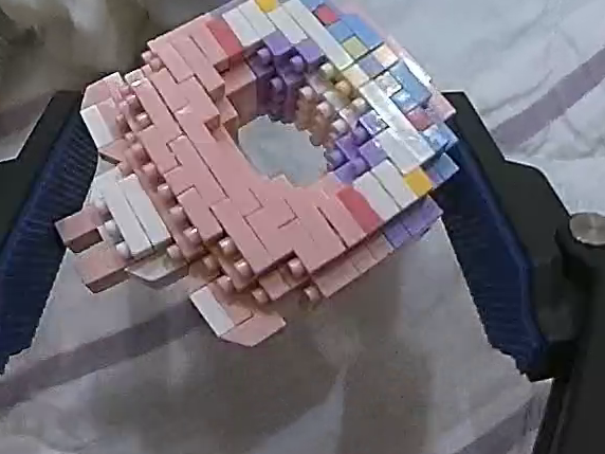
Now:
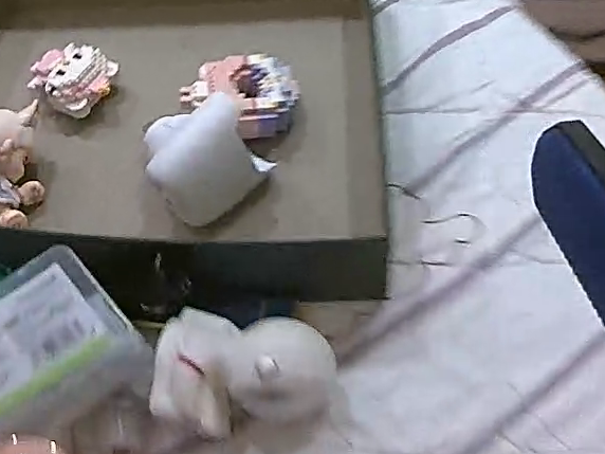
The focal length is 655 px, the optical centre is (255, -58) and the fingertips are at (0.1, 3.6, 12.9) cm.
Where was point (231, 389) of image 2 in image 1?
out of view
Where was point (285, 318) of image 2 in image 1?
out of view
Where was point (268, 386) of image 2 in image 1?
out of view
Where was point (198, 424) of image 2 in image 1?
[70, 27]
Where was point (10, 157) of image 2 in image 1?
out of view
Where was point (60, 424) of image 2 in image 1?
out of view
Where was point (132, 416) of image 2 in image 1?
out of view
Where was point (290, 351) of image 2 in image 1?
out of view
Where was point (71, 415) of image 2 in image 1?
out of view
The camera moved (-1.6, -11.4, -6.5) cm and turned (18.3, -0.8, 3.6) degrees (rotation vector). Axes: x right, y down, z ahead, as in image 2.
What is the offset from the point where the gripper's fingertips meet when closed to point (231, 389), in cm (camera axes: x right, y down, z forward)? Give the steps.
Same point in image 1: out of view, so can't triangulate
Estimated depth ≈ 20.4 cm
Right of the camera ≈ -0.9 cm
Down from the camera ≈ 16.8 cm
From the fingertips = (right, down, depth) − fingertips = (-0.9, 16.8, 20.4) − (0.1, 3.6, 12.9) = (-1.0, 13.2, 7.5) cm
Between the fingers? no
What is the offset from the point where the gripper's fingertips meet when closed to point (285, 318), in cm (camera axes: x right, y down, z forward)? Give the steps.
Same point in image 1: out of view, so can't triangulate
Estimated depth ≈ 24.7 cm
Right of the camera ≈ 1.3 cm
Down from the camera ≈ 16.1 cm
From the fingertips = (right, down, depth) − fingertips = (1.3, 16.1, 24.7) − (0.1, 3.6, 12.9) = (1.2, 12.5, 11.8) cm
Between the fingers? no
